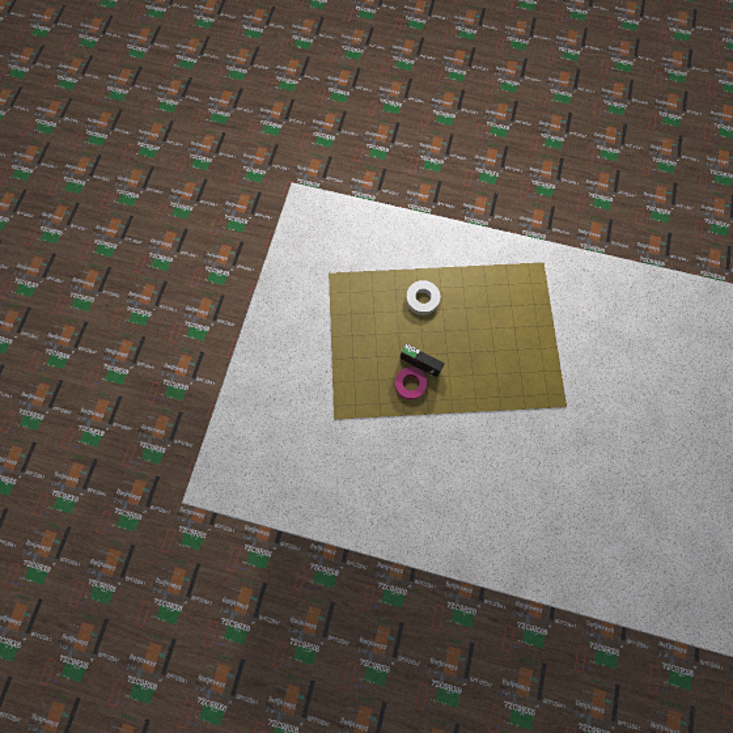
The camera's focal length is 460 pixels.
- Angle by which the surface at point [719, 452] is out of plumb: 90°
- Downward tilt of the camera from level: 76°
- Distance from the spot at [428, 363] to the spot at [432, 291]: 16 centimetres
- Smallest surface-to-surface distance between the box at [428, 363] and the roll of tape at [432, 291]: 8 centimetres
